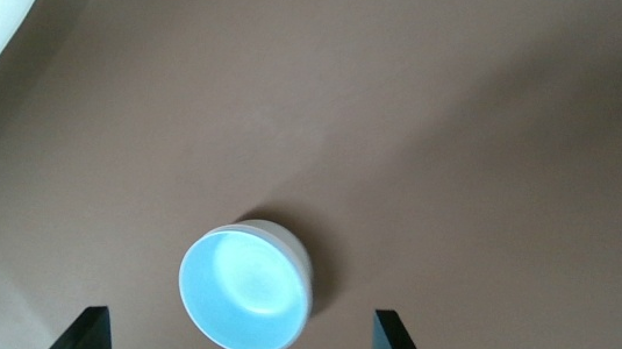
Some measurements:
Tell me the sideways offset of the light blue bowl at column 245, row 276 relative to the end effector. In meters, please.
Left: 0.017 m

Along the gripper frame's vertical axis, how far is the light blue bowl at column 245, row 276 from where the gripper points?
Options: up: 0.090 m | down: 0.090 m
down: 0.090 m

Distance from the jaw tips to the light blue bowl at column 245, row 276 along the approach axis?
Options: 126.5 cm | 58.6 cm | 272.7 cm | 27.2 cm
27.2 cm

